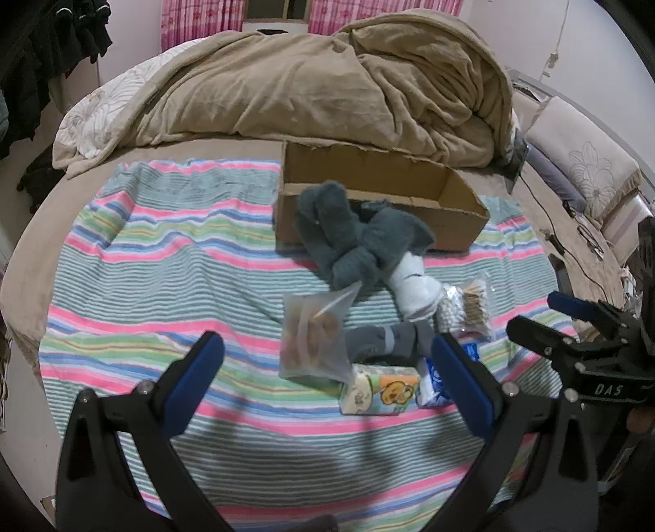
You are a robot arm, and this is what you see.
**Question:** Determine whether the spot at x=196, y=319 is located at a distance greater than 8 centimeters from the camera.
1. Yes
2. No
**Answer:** 1.

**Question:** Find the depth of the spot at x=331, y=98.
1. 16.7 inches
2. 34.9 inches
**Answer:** 1.

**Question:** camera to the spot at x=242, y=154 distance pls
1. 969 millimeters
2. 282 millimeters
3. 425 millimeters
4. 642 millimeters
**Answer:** 3.

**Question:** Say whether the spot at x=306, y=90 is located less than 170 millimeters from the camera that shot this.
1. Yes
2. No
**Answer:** 2.

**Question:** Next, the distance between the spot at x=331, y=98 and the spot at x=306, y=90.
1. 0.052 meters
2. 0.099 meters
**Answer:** 1.

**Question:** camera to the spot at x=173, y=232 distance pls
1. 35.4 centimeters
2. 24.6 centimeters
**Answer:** 2.

